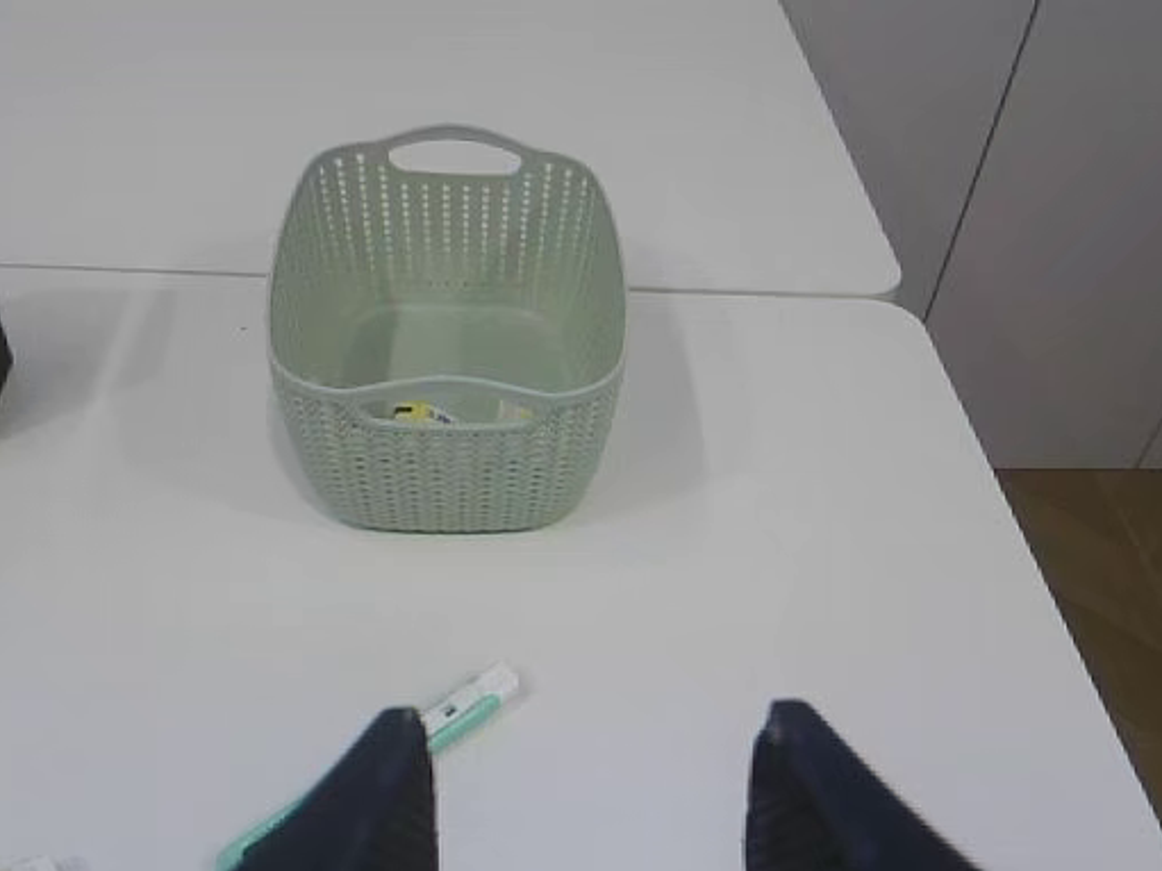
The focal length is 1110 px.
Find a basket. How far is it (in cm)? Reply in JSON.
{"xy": [449, 305], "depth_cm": 62.9}
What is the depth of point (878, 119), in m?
1.25
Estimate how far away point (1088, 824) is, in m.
0.42
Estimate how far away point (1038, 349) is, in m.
1.50
